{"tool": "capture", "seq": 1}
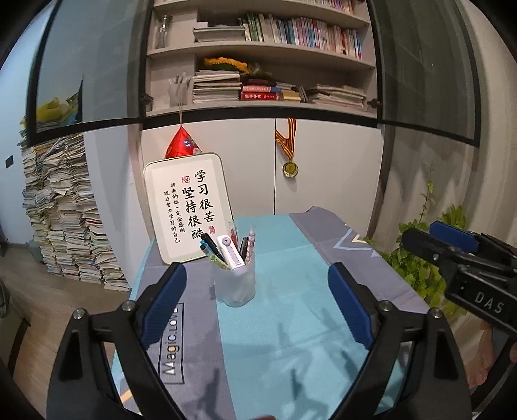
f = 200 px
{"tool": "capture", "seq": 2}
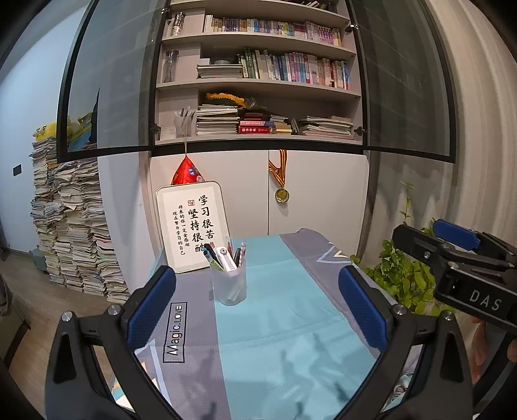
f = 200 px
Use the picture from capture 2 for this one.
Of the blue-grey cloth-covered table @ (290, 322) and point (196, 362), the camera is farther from the blue-grey cloth-covered table @ (290, 322).
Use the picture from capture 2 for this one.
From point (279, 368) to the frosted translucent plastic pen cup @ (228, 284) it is nineteen centimetres.
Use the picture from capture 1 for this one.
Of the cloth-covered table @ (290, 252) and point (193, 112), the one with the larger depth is point (193, 112).
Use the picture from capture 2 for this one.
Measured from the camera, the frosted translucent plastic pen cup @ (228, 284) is thirty-eight centimetres away.
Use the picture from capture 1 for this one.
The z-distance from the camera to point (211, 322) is twenty-nine centimetres.
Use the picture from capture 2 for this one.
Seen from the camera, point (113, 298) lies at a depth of ninety-two centimetres.
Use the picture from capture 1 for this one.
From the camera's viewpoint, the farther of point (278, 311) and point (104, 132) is point (104, 132).
